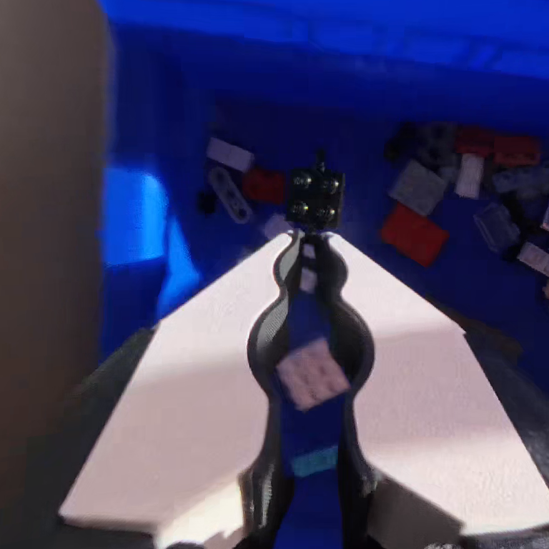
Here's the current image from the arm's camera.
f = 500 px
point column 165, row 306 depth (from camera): 7.0 in
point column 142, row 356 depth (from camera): 3.6 in
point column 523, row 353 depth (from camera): 7.9 in
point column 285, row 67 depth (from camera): 6.2 in
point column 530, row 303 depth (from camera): 7.9 in
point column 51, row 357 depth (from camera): 8.9 in
